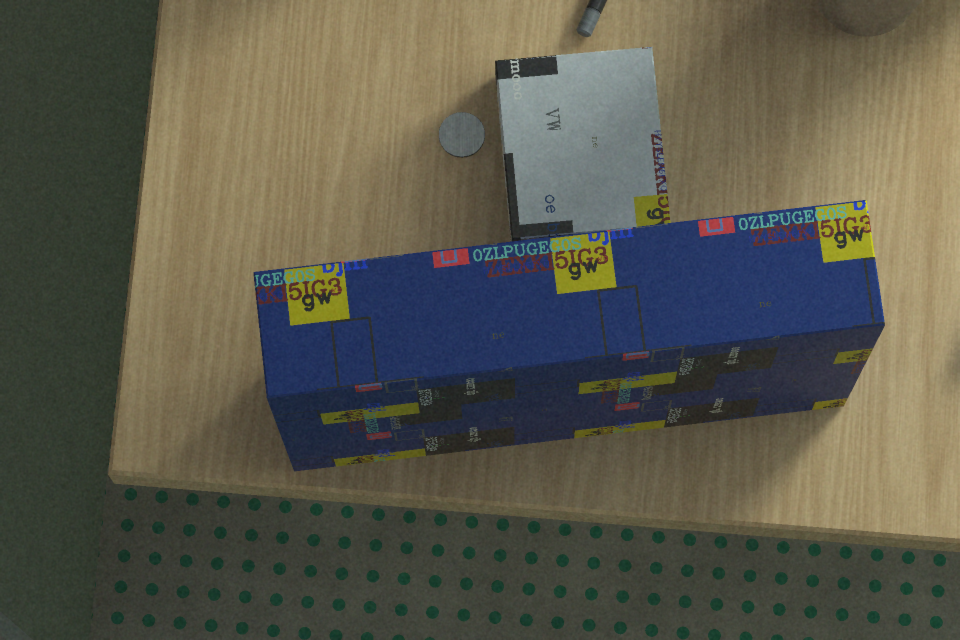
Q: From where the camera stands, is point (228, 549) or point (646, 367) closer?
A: Point (646, 367).
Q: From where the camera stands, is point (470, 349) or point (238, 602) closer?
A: Point (470, 349).
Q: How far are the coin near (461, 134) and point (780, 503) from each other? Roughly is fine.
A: 0.2 m.
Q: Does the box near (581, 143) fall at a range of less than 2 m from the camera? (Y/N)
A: Y.
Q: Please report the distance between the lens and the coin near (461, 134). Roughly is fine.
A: 1.6 m.
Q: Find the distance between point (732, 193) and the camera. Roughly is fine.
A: 1.6 m.
